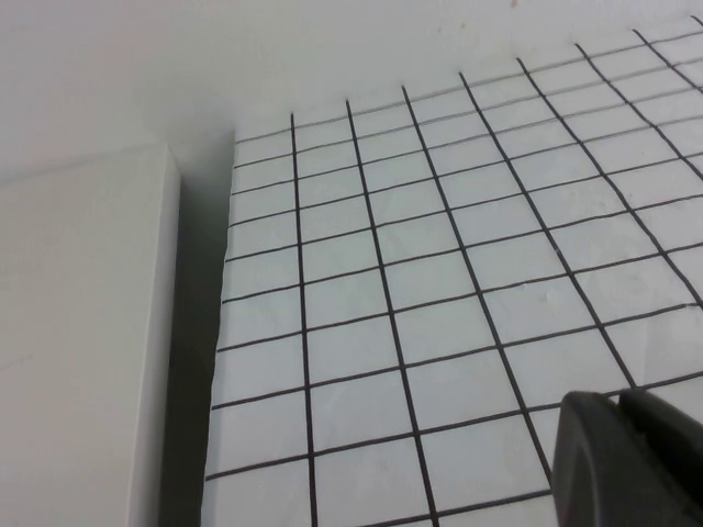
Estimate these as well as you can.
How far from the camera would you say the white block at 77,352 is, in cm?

41.4 centimeters

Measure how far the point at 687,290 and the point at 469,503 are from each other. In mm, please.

162 millimeters

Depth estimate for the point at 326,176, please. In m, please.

0.503 meters

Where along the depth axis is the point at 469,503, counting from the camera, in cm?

28.4 centimeters

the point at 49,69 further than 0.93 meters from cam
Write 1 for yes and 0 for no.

0

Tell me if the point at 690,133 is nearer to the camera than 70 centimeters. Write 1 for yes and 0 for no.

1

